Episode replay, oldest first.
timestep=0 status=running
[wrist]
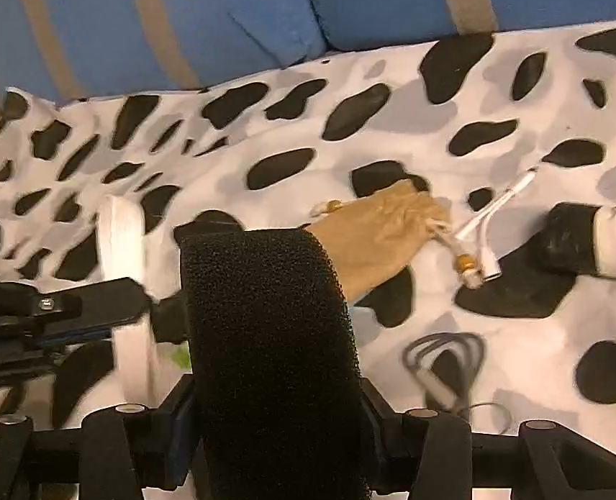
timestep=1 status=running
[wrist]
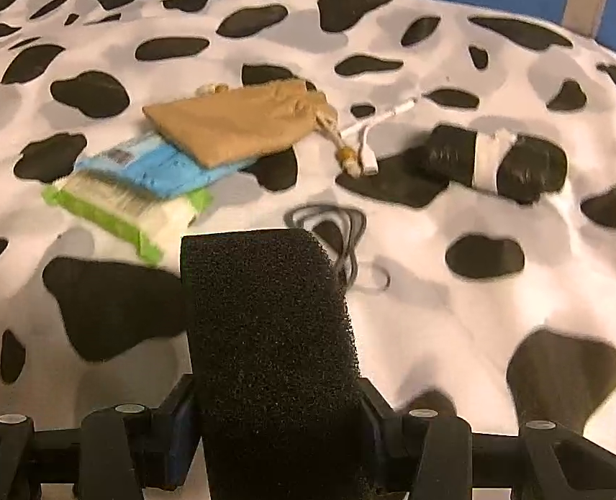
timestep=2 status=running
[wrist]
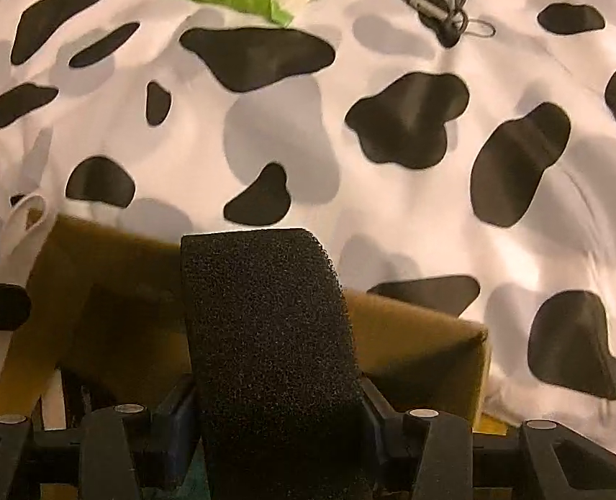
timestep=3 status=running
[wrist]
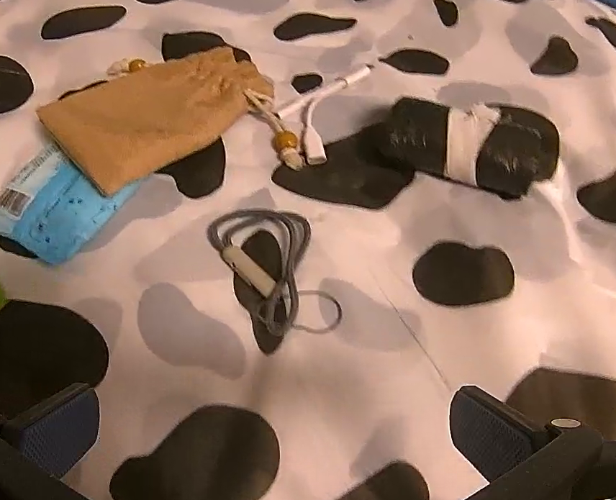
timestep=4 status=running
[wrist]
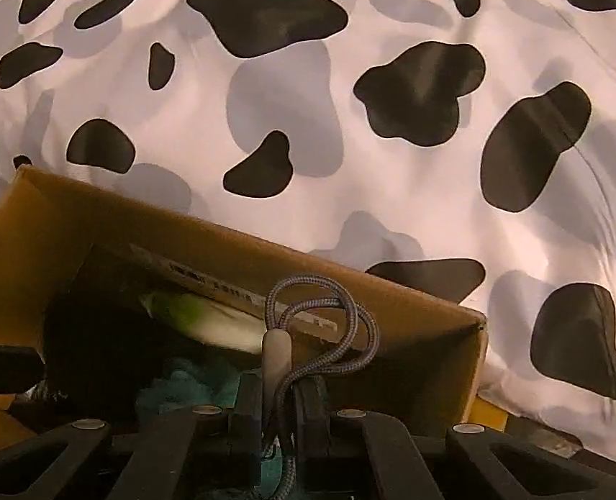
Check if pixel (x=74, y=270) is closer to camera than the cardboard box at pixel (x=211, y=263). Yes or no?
No
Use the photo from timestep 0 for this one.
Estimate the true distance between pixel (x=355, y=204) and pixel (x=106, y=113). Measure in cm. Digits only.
50.2
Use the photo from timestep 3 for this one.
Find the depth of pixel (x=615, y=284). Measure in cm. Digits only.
24.8
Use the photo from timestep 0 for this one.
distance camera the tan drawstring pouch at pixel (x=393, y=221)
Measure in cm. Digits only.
37.1
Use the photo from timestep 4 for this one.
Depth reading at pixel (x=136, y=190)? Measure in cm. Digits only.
30.0
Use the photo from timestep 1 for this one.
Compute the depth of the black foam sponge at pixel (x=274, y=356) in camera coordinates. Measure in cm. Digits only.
11.5
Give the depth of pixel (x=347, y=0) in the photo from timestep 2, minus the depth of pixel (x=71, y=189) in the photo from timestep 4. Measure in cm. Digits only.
9.1
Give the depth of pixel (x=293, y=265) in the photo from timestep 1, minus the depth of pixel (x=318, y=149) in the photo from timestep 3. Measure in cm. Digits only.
-18.1
